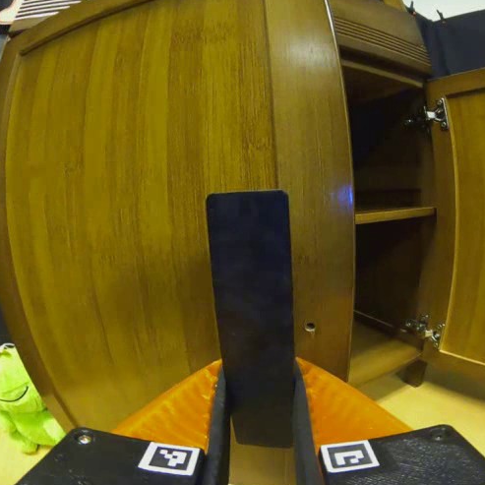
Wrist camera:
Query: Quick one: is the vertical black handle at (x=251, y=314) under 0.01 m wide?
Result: no
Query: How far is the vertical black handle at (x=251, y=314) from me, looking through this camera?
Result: about 10.9 cm
